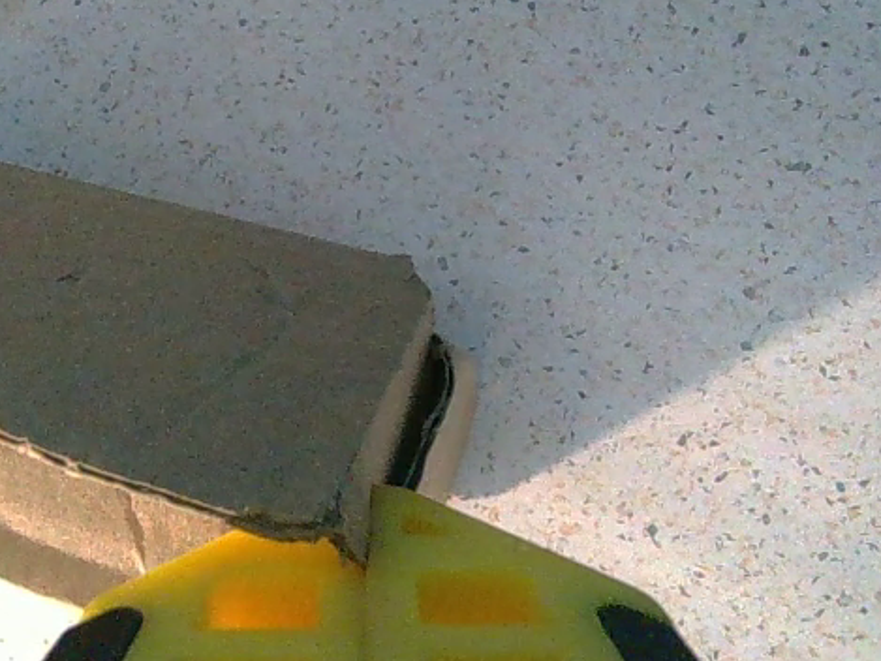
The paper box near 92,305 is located 1.8 inches from the end effector's fingertips.
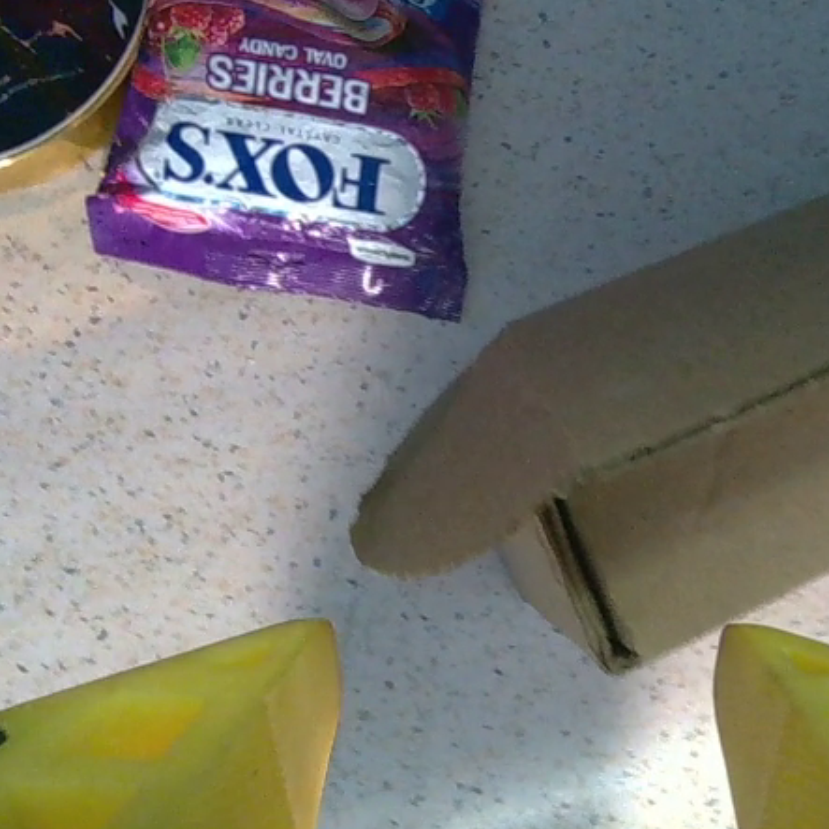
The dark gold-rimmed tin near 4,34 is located 11.2 inches from the end effector's fingertips.
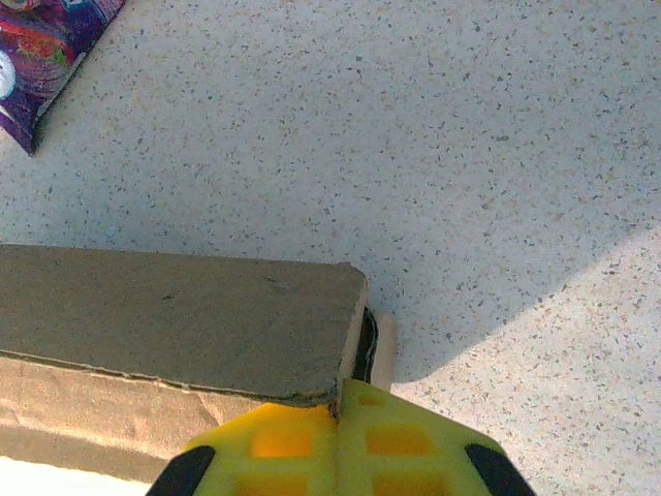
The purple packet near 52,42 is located 13.4 inches from the end effector's fingertips.
